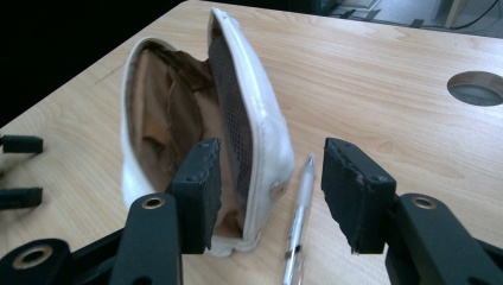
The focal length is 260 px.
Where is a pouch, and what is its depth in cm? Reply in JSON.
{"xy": [195, 100], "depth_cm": 30.1}
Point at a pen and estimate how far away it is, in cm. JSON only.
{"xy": [294, 258], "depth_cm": 19.1}
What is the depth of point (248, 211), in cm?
14.9
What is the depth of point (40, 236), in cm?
26.2
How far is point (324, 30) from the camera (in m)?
0.364
